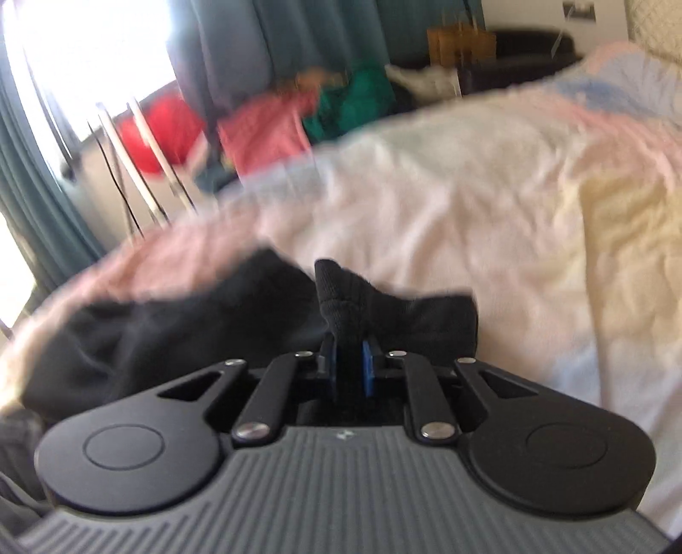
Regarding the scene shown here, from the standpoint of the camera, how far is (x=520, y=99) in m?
0.503

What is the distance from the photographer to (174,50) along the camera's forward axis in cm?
97.5

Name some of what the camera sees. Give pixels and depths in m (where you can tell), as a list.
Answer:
- pale bed (491, 203): 0.306 m
- black garment (171, 332)

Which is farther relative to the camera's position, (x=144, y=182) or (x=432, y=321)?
(x=144, y=182)

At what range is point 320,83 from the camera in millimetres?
1191

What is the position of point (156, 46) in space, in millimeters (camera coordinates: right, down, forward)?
(-927, -1066, 1040)

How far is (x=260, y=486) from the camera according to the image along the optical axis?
0.042m

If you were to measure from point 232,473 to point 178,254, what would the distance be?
1.289 ft

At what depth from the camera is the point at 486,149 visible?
0.386 meters

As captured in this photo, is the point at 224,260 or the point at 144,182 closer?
the point at 224,260

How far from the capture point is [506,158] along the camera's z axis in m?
0.362

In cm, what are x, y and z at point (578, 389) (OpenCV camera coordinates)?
(13.7, 7.2, 14.3)

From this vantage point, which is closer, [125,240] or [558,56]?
[558,56]

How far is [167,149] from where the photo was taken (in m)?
0.994

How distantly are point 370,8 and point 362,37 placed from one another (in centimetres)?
16.1

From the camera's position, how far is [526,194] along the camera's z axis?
30.6 cm

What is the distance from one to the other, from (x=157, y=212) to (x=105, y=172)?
74.6 cm

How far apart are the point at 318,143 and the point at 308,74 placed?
543 mm
